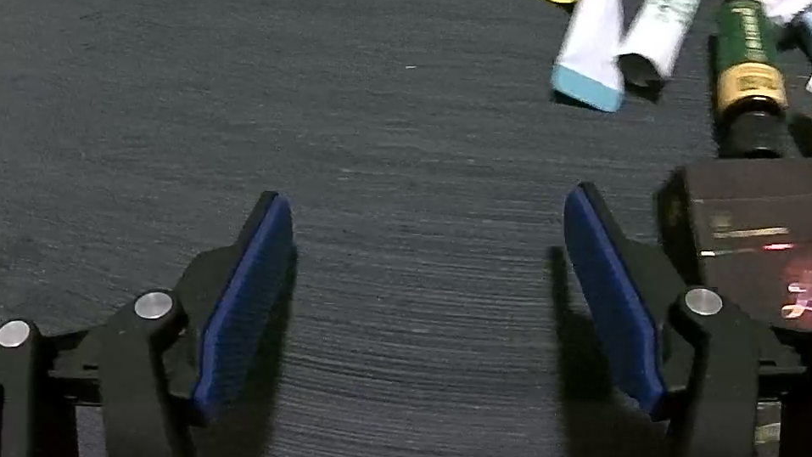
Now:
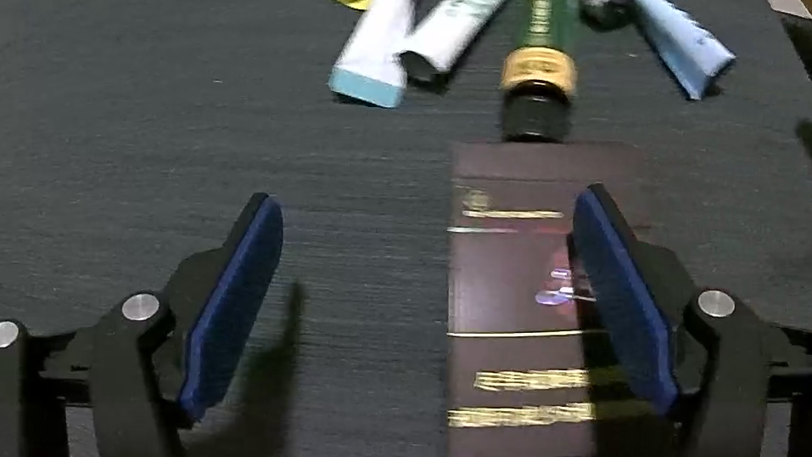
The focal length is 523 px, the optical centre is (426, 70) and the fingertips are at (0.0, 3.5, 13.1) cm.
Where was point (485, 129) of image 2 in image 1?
[703, 141]
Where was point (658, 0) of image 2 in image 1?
out of view
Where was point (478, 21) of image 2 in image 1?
[684, 29]
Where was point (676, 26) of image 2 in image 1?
out of view
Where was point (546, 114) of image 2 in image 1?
[773, 130]
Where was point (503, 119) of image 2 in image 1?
[723, 132]
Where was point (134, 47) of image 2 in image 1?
[294, 17]
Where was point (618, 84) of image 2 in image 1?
[802, 105]
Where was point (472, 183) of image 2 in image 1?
[715, 202]
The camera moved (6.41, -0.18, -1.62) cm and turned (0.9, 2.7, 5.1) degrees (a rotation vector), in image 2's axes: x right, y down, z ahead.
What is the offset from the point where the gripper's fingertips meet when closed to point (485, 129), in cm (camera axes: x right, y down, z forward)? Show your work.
In image 1: (703, 141)
Lens distortion: too large to triangulate
Estimated depth ≈ 17.1 cm
Right of the camera = (x - centre x) * depth / focal length = (485 - 426) * 17.1 / 523 = 1.9 cm
Down from the camera = (y - centre y) * depth / focal length = (129 - 70) * 17.1 / 523 = 1.9 cm
From the fingertips = (right, down, depth) - fingertips = (1.9, 1.9, 17.1) - (0.0, 3.5, 13.1) = (1.9, -1.6, 4.0) cm
Between the fingers? no
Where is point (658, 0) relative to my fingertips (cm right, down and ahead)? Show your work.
In image 1: out of view, so can't triangulate
Estimated depth ≈ 19.4 cm
Right of the camera ≈ 9.3 cm
Down from the camera ≈ -2.8 cm
From the fingertips = (right, down, depth) - fingertips = (9.3, -2.8, 19.4) - (0.0, 3.5, 13.1) = (9.3, -6.3, 6.3) cm
Between the fingers? no
